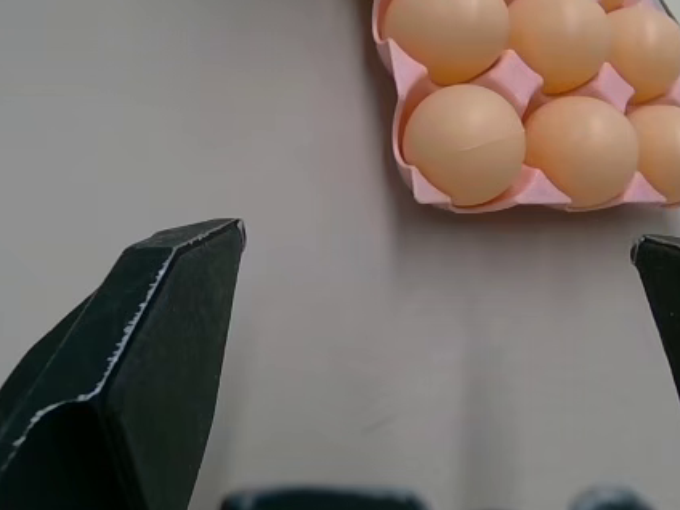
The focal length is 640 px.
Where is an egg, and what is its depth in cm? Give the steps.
Pixel: (464, 140)
Endpoints: (423, 101), (513, 182)
Span in pixels = sqrt((513 - 423)^2 + (182 - 101)^2) = 121 px
Actual span: about 3.8 cm
Distance = focal length * actual span / span in pixels = 640 * 3.8 / 121 = 20.1 cm
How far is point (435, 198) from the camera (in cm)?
19.1
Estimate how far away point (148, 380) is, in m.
0.065
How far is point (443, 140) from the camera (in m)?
0.191
